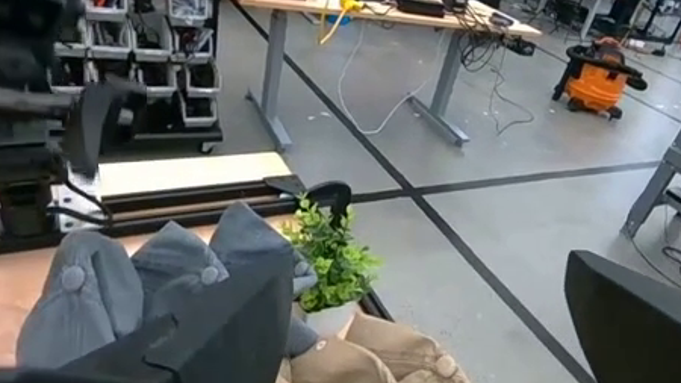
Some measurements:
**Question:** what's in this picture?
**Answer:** A wrist or gripper camera view of a workshop, with grey and tan fabric items and a small potted green plant in front, and a desk, storage bins and an orange vacuum-like machine on wheels behind.

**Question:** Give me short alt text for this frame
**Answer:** Gripper view of caps and a potted plant in a workshop

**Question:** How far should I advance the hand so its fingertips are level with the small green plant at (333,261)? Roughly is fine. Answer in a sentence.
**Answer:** Along the tool axis, the small green plant at (333,261) sits beyond the tool tip by 0.36 m.

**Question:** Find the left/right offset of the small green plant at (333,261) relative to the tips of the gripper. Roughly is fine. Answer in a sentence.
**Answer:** Measured sideways from the fingers, the position of the small green plant at (333,261) is 0.06 m to the left.

